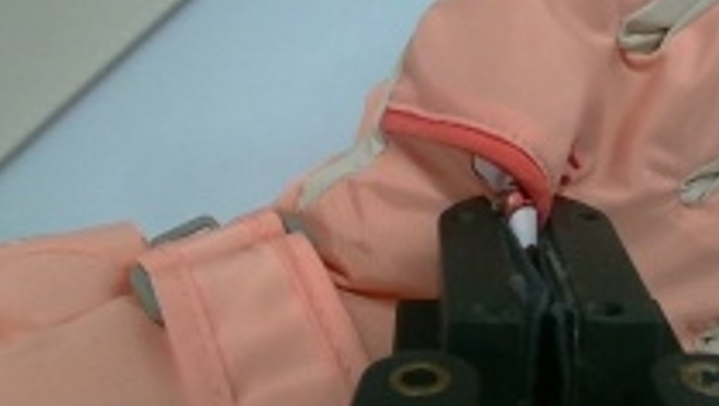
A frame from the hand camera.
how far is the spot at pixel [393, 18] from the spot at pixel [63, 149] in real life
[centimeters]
8.9 cm
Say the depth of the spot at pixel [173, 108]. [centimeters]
19.5 cm
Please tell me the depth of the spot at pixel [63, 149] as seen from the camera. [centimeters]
19.6 cm
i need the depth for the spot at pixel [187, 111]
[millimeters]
194 mm
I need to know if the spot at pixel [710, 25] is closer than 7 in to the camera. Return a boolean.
true
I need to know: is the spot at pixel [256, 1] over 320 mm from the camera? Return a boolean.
false
